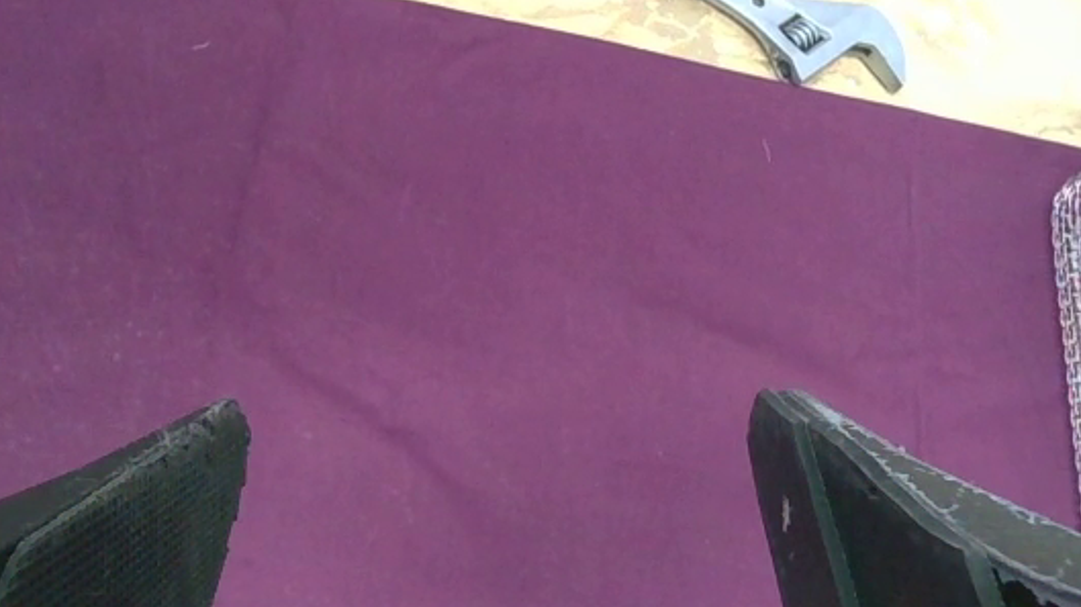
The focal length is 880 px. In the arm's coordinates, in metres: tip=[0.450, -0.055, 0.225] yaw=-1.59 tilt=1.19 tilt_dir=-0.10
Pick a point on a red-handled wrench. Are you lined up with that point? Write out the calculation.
Red-handled wrench: pixel (808, 31)
Going straight down, the gripper lands at: (417, 498)
Error right in the picture ≈ 0.176 m
Error up in the picture ≈ 0.226 m
Picture right, in the arm's axes = (cos(yaw), sin(yaw)) = (cos(-1.59), sin(-1.59)) = (-0.019, -1.000)
Picture up, in the arm's axes = (-sin(yaw), cos(yaw)) = (1.000, -0.019)
Move = error right · picture right + error up · picture up = 0.176 · (-0.019, -1.000) + 0.226 · (1.000, -0.019) = (0.223, -0.180) m
Target = tip + move = (0.450, -0.055) + (0.223, -0.180) = (0.673, -0.235) m
Distance to move = √(0.223² + (-0.180)²) = 0.287 m
Lined up (within 0.02 m)? 0.287 ≥ 0.02, so no
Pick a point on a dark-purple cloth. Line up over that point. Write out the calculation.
Dark-purple cloth: pixel (109, 182)
Going straight down, the gripper lands at: (417, 498)
Error right in the picture ≈ -0.128 m
Error up in the picture ≈ 0.116 m
Picture right, in the arm's axes = (cos(yaw), sin(yaw)) = (cos(-1.59), sin(-1.59)) = (-0.019, -1.000)
Picture up, in the arm's axes = (-sin(yaw), cos(yaw)) = (1.000, -0.019)
Move = error right · picture right + error up · picture up = -0.128 · (-0.019, -1.000) + 0.116 · (1.000, -0.019) = (0.118, 0.126) m
Target = tip + move = (0.450, -0.055) + (0.118, 0.126) = (0.568, 0.071) m
Distance to move = √(0.118² + 0.126²) = 0.173 m
Lined up before moving (within 0.02 m)? 0.173 ≥ 0.02, so no
